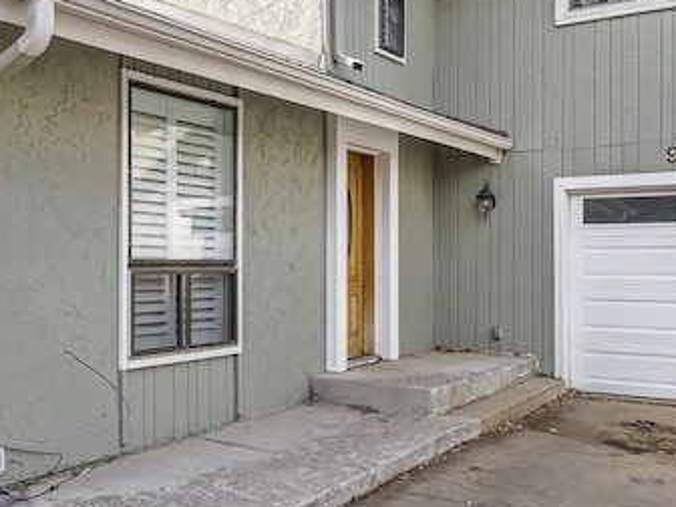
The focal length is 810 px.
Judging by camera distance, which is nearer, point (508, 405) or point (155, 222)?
point (155, 222)

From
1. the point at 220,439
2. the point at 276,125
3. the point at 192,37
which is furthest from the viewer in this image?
the point at 276,125

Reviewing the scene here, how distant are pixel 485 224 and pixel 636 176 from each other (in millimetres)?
1522

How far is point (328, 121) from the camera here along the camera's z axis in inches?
279

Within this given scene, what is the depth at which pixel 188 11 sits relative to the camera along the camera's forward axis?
23.2 ft

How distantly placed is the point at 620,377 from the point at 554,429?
184 cm

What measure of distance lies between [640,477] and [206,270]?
316 cm

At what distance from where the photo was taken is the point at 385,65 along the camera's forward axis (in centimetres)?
810

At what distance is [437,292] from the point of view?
9.06 metres

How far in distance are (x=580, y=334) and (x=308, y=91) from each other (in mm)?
4251

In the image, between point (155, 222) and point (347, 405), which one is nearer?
point (155, 222)

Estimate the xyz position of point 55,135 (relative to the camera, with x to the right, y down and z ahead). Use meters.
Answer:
(-1.62, -0.68, 4.51)

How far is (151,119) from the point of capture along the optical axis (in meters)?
5.26

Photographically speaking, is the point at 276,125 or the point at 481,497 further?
the point at 276,125

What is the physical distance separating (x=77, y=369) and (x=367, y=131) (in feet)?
13.0

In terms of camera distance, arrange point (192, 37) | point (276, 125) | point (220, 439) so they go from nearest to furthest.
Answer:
point (192, 37)
point (220, 439)
point (276, 125)

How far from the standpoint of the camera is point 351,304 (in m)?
7.79

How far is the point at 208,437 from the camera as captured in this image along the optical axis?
546cm

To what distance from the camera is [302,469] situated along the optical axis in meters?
4.78

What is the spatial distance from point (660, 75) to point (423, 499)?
5.22m

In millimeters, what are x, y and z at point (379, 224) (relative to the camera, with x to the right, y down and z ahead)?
(384, -282, 8059)

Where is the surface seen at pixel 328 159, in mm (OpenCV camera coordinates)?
(-92, -807, 7092)

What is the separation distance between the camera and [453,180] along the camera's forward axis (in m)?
9.04
